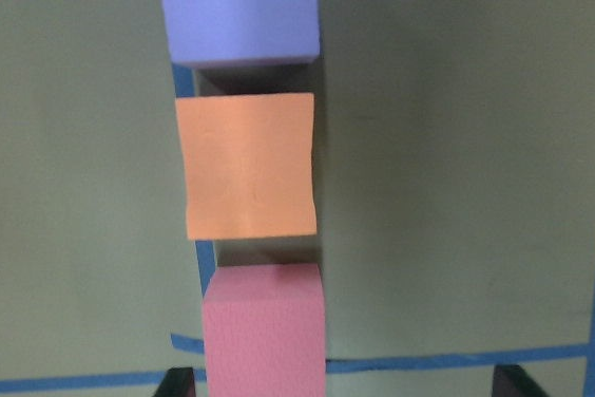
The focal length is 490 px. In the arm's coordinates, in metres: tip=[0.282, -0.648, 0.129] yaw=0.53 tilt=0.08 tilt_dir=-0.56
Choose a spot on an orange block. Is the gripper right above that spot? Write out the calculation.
Orange block: pixel (247, 143)
Spot straight below the gripper: (323, 253)
Offset right in the picture ≈ -0.035 m
Offset up in the picture ≈ 0.069 m
Picture right, in the arm's axes = (cos(yaw), sin(yaw)) = (cos(0.53), sin(0.53)) = (0.863, 0.506)
Picture up, in the arm's axes = (-sin(yaw), cos(yaw)) = (-0.506, 0.863)
Move = offset right * picture right + offset up * picture up = -0.035 * (0.863, 0.506) + 0.069 * (-0.506, 0.863) = (-0.065, 0.042) m
Goal = tip + move = (0.282, -0.648) + (-0.065, 0.042) = (0.217, -0.606) m
Length of the move = sqrt((-0.065)^2 + 0.042^2) = 0.077 m
Lined up (within 0.02 m)? 0.077 >= 0.02, so no
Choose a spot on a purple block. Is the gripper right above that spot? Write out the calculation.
Purple block: pixel (213, 34)
Spot straight below the gripper: (323, 253)
Offset right in the picture ≈ -0.045 m
Offset up in the picture ≈ 0.111 m
Picture right, in the arm's axes = (cos(yaw), sin(yaw)) = (cos(0.53), sin(0.53)) = (0.863, 0.506)
Picture up, in the arm's axes = (-sin(yaw), cos(yaw)) = (-0.506, 0.863)
Move = offset right * picture right + offset up * picture up = -0.045 * (0.863, 0.506) + 0.111 * (-0.506, 0.863) = (-0.095, 0.073) m
Goal = tip + move = (0.282, -0.648) + (-0.095, 0.073) = (0.187, -0.575) m
Length of the move = sqrt((-0.095)^2 + 0.073^2) = 0.120 m
Lined up (within 0.02 m)? 0.120 >= 0.02, so no
